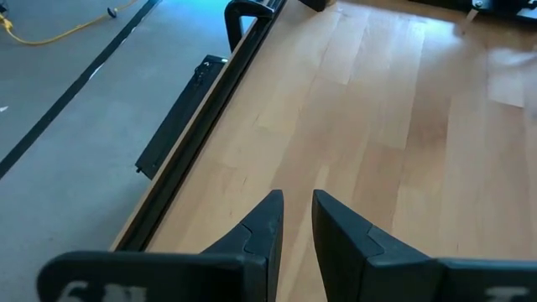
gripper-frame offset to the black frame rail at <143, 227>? 148 millimetres left, 118 millimetres down, 148 millimetres forward
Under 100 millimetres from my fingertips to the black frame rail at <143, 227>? No
